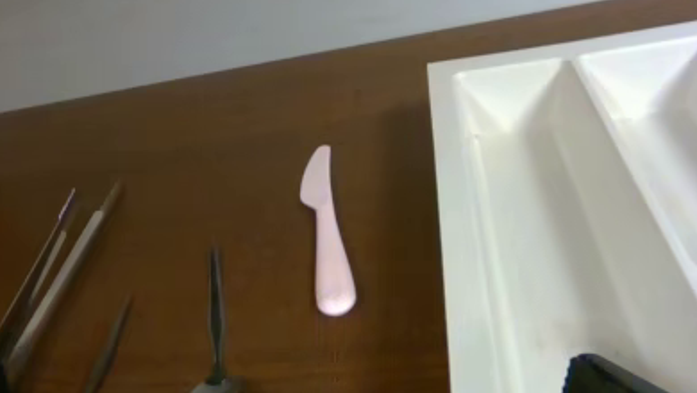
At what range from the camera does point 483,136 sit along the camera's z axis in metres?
0.407

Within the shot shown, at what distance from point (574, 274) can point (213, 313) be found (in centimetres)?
19.4

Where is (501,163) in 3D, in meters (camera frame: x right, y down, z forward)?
(0.097, -0.022, 0.386)

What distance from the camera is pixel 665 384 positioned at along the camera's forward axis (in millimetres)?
244

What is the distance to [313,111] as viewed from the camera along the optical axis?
49.4cm

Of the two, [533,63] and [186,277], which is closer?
[186,277]

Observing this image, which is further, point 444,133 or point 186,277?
point 186,277

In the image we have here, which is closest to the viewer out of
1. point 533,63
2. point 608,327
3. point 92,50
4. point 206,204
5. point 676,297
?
point 676,297

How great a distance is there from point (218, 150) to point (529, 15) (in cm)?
31.7

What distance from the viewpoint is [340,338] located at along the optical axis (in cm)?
30.0

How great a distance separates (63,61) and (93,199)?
24.6cm

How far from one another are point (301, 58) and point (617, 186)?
0.375 m

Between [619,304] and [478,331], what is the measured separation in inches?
3.92

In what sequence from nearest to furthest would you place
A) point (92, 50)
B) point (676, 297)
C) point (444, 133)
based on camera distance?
point (676, 297) < point (444, 133) < point (92, 50)

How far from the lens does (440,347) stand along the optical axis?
0.285 m

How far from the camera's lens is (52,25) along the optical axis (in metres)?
0.590

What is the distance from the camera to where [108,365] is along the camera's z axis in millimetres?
312

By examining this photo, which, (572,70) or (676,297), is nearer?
(676,297)

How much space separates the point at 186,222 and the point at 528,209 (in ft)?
0.741

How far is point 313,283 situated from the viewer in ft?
1.098

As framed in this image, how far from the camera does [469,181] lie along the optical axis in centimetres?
29.8

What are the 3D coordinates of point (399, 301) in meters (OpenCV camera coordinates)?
(0.026, 0.055, 0.313)

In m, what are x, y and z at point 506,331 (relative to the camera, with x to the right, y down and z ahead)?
(0.074, 0.064, 0.283)
